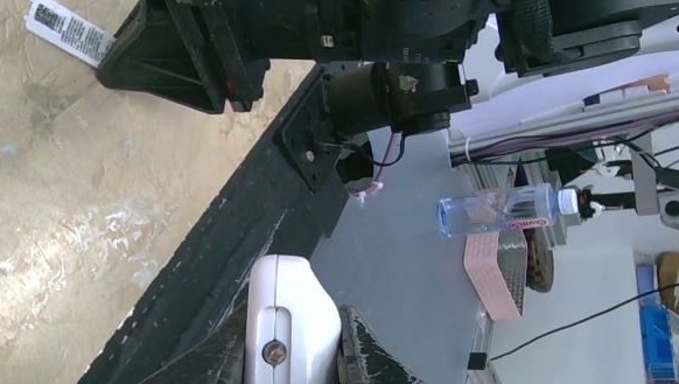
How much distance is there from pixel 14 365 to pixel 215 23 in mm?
187

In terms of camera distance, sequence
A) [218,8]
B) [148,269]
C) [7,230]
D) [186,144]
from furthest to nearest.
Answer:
[186,144] → [148,269] → [7,230] → [218,8]

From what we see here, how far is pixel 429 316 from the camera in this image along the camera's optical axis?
65.7cm

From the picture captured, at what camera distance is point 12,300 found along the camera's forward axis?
23.5cm

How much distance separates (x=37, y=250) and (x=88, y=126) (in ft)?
0.254

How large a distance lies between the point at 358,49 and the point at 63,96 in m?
0.167

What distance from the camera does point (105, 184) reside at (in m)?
0.290

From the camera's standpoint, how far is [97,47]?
0.991ft

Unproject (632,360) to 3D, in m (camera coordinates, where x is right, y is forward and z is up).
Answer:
(1.366, 2.294, -0.783)

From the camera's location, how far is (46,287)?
25.0 centimetres

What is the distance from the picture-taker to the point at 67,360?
0.252 metres

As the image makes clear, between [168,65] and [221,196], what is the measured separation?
12.1cm

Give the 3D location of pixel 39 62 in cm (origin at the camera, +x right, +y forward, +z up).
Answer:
(-16.2, 27.0, 6.9)

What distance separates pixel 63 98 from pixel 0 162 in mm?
52

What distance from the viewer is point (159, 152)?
32.8cm

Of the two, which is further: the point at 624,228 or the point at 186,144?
the point at 624,228

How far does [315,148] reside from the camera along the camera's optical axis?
478 millimetres

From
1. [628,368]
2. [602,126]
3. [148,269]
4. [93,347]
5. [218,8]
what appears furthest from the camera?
[628,368]

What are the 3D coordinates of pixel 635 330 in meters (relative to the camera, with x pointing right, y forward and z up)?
(1.425, 2.386, -0.670)

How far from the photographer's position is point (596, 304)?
2.566 meters

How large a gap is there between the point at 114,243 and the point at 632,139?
0.695 metres

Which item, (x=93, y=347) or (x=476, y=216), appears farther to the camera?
(x=476, y=216)

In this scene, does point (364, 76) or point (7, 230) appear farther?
point (364, 76)
